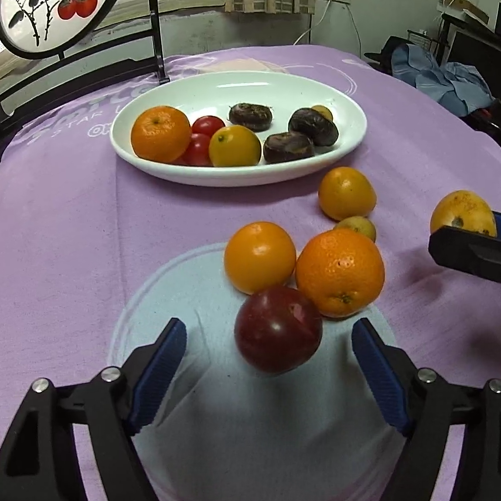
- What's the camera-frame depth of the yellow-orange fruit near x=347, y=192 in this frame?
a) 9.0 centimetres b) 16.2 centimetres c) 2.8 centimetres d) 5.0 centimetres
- b) 16.2 centimetres
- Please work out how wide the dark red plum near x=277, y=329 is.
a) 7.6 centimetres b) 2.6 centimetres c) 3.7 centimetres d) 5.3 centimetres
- c) 3.7 centimetres
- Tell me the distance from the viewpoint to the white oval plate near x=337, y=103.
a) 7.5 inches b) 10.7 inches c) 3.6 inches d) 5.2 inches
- b) 10.7 inches
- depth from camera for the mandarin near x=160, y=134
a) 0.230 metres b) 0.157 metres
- b) 0.157 metres
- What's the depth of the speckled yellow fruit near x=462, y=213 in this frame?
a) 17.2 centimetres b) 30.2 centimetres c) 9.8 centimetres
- c) 9.8 centimetres
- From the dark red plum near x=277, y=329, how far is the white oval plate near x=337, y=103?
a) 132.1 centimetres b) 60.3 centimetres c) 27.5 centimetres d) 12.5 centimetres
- c) 27.5 centimetres
